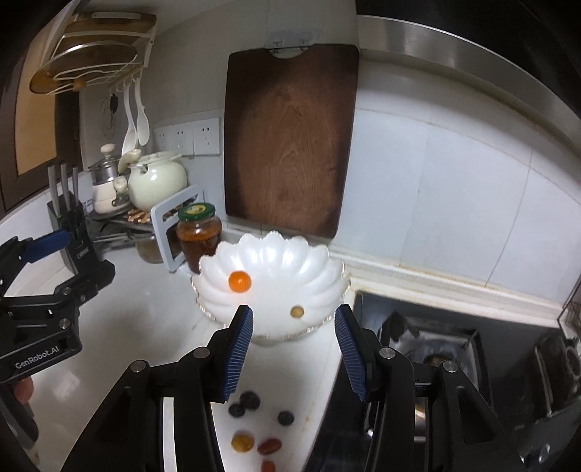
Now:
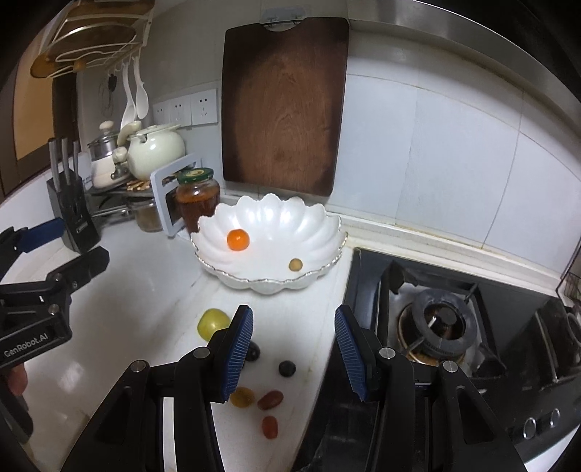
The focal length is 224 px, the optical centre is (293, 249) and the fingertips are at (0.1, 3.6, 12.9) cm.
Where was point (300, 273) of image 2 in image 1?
[301, 321]
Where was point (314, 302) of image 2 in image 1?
[314, 351]
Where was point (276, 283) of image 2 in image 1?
[277, 333]
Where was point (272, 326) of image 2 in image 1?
[272, 375]
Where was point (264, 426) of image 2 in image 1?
[263, 468]
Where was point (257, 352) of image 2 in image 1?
[257, 402]
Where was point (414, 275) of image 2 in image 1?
[415, 324]
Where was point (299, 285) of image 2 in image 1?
[300, 337]
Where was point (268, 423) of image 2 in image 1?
[267, 466]
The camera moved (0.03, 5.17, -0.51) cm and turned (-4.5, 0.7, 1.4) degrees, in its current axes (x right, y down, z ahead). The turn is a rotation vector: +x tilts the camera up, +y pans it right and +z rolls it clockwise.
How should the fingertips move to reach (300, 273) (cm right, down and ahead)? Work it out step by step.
Same point in image 1: (301, 321)
Lens distortion: too large to triangulate
Estimated depth ≈ 38.9 cm
Right of the camera = (x − centre x) × depth ÷ focal length = (300 − 293) × 38.9 ÷ 224 = 1.2 cm
Down from the camera = (y − centre y) × depth ÷ focal length = (273 − 249) × 38.9 ÷ 224 = 4.2 cm
From the fingertips = (right, down, depth) − fingertips = (1.2, 4.2, 38.9) − (0.1, 3.6, 12.9) = (1.1, 0.6, 26.0) cm
Would the fingertips close on that exact spot? no
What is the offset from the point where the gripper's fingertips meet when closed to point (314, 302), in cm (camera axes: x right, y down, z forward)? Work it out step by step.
Same point in image 1: (314, 351)
Lens distortion: too large to triangulate
Estimated depth ≈ 35.3 cm
Right of the camera ≈ 3.3 cm
Down from the camera ≈ 8.6 cm
From the fingertips = (right, down, depth) − fingertips = (3.3, 8.6, 35.3) − (0.1, 3.6, 12.9) = (3.2, 5.0, 22.4) cm
Would the fingertips close on that exact spot? no
